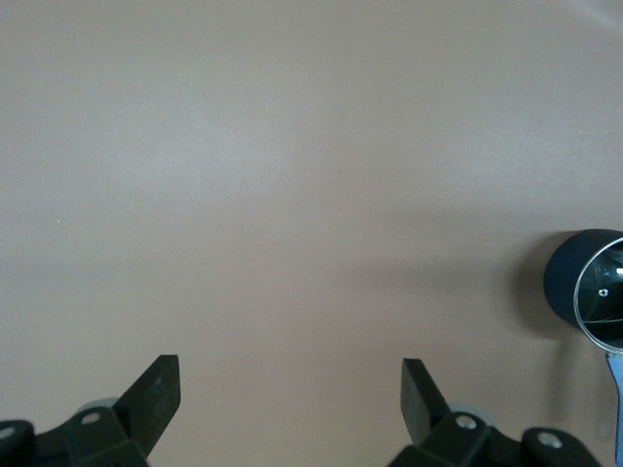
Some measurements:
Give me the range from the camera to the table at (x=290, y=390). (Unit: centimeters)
63.4 centimeters
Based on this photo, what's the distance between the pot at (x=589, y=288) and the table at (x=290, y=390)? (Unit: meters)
0.498 meters
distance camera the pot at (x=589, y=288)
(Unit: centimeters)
57.0 centimeters
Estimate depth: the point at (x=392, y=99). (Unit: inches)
22.2 inches
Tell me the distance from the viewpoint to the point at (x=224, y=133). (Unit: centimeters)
58.1 centimeters
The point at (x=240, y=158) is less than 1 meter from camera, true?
Yes
